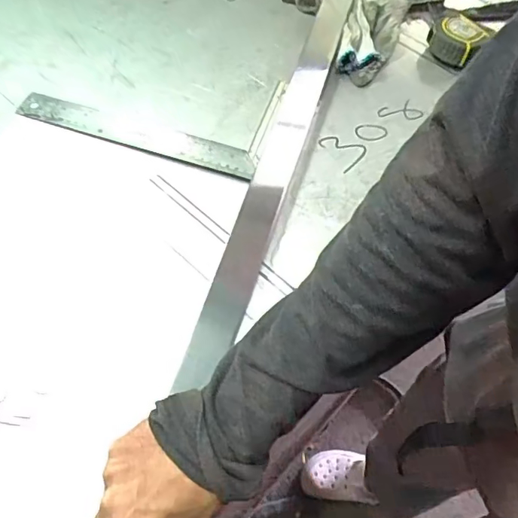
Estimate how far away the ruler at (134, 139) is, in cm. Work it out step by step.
Edge pixels: (22, 101), (254, 167)
Actual size ≈ 27.1 cm
Size in the image = √((254 − 22)² + (167 − 101)²) = 241 px
Focal length ≈ 500 px
Depth = focal length × actual size ÷ size in the image = 500 × 27.1 ÷ 241 = 56.2 cm
